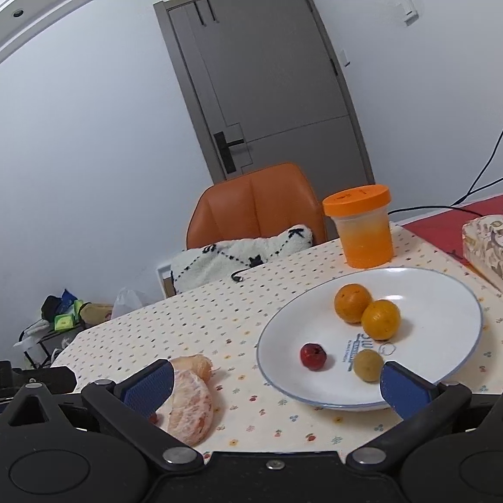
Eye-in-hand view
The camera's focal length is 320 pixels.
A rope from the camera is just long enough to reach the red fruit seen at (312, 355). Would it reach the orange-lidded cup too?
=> no
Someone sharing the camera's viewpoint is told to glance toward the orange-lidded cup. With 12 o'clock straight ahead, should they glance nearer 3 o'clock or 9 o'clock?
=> 3 o'clock
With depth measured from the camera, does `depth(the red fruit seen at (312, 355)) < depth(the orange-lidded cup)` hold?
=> yes
